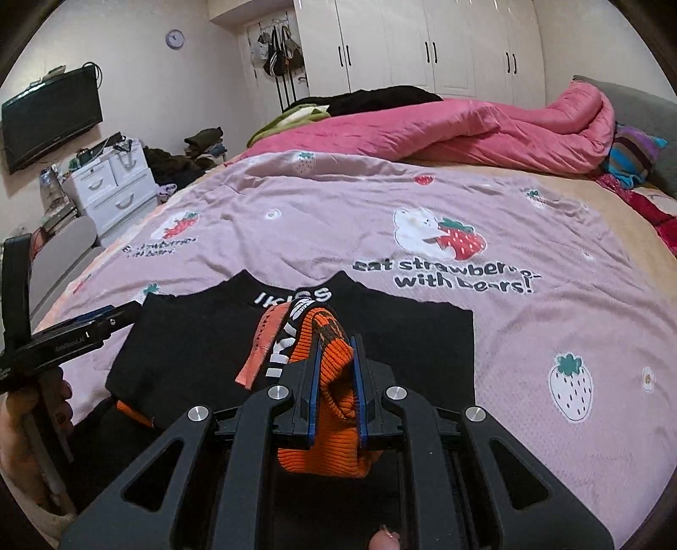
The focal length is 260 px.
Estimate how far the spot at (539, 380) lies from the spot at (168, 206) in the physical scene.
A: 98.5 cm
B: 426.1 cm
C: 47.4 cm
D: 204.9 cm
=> A
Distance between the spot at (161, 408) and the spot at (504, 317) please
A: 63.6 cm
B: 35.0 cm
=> B
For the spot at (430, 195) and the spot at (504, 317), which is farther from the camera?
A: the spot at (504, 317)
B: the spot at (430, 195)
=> B
